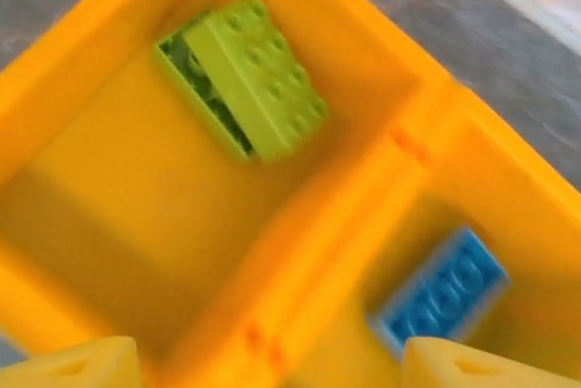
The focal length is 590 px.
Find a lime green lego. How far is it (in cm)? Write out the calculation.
Location: (231, 56)
Endpoints: (205, 15), (290, 153)
Size in the image = sqrt((290 - 205)^2 + (153 - 15)^2) = 162 px
Physical size ≈ 6.5 cm
Depth = focal length * physical size / size in the image = 590 * 6.5 / 162 = 23.7 cm
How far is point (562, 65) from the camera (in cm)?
33.9
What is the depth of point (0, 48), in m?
0.26
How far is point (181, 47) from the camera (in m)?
0.26
